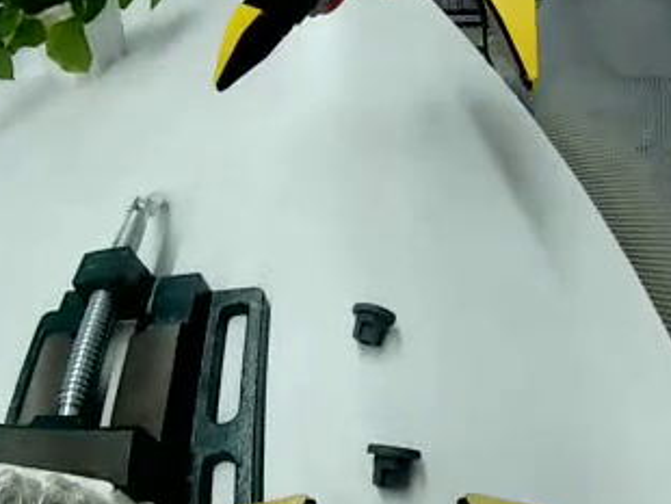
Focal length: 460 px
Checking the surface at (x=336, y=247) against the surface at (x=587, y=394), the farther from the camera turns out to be the surface at (x=336, y=247).
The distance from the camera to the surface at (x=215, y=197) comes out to 286 millimeters.
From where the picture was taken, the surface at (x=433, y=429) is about 158 millimeters away.
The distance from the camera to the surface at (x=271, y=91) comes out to 405 millimeters.
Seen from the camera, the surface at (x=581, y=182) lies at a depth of 273 millimeters.
